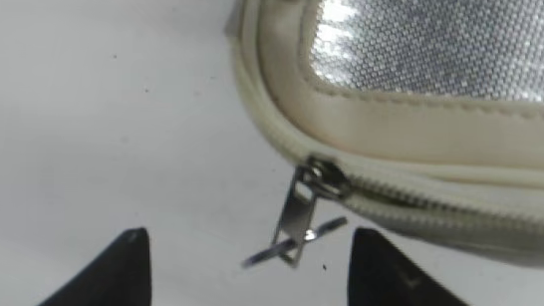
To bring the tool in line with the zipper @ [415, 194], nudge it right.
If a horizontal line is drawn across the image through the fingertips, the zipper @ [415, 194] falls above it.
